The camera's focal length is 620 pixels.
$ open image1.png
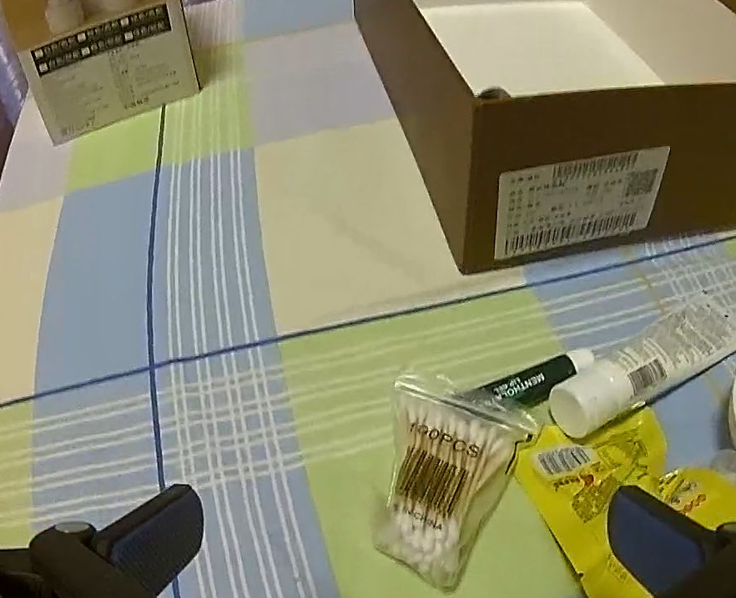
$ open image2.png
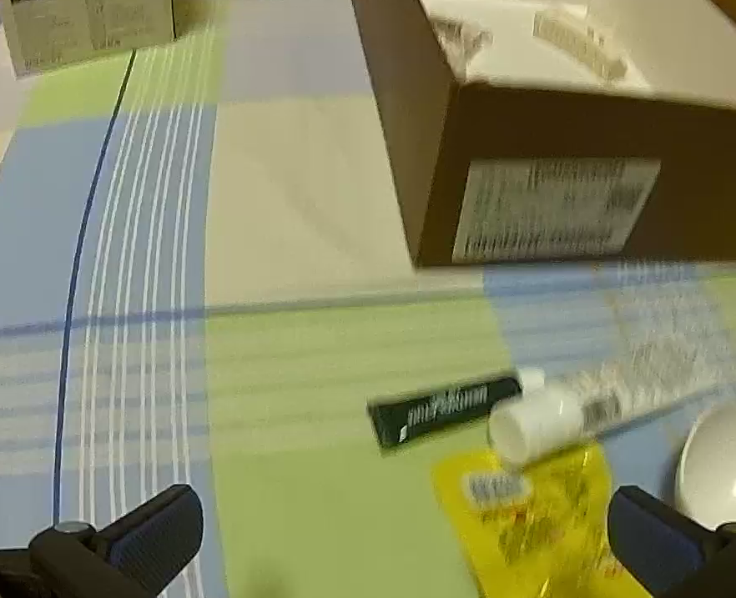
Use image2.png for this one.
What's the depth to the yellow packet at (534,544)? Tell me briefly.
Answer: Estimated at 8.5in.
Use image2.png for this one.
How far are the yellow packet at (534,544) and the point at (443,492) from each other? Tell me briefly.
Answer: About 1.8in, straight-line.
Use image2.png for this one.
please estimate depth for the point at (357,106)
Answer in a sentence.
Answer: It's about 15.8in away.
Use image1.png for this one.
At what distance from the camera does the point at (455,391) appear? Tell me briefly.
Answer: Around 11.5in.
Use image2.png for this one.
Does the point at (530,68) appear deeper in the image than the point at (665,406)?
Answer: Yes
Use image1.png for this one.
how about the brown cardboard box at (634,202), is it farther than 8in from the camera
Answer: Yes
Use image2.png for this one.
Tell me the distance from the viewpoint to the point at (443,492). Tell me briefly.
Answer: About 9.7in.
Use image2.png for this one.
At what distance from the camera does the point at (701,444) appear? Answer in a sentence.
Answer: That's 9.2in.
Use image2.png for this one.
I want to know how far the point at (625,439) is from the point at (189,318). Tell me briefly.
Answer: Roughly 8.5in.
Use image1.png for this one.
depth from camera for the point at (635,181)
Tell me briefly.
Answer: About 12.1in from the camera.
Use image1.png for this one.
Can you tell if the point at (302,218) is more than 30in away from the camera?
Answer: No
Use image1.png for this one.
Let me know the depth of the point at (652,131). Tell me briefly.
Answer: Maybe 11.1in.
